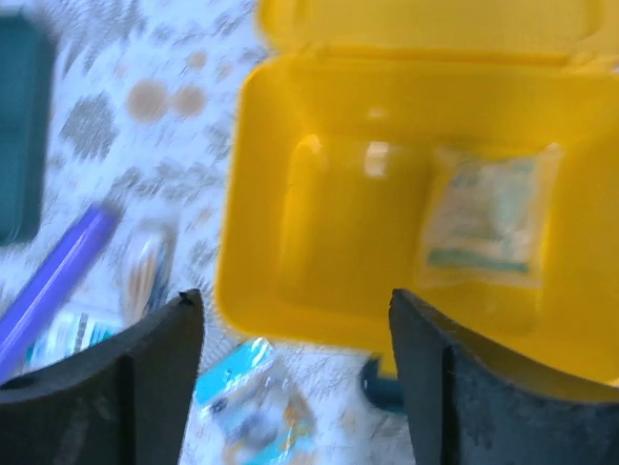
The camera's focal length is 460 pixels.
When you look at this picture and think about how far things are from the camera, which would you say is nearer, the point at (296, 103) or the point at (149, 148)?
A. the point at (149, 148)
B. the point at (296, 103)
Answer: B.
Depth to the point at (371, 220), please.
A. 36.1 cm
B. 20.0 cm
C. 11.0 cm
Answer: A.
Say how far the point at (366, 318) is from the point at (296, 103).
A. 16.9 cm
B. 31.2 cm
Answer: A.
